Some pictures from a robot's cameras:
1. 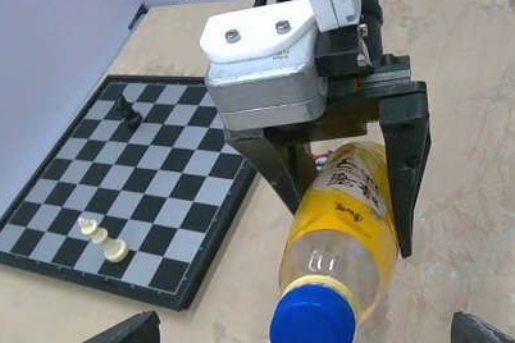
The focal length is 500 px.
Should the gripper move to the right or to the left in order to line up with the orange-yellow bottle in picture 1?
Right
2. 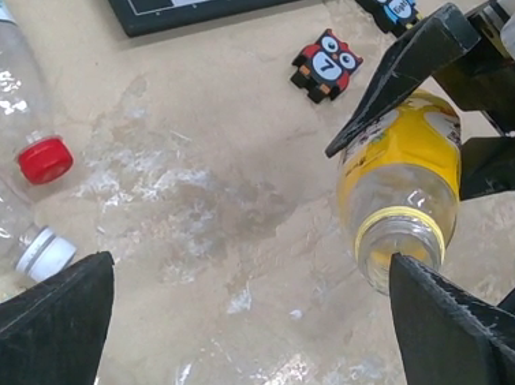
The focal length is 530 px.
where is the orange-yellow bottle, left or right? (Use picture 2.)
Right
